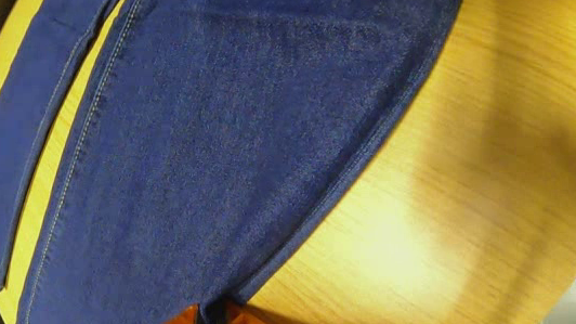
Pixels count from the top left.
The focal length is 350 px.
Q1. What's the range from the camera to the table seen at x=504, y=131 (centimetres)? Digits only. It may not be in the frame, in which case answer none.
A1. 11.0

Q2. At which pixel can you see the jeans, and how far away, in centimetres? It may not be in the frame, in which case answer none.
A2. x=222, y=66, 17.0cm

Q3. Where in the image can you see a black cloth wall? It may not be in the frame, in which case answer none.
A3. none

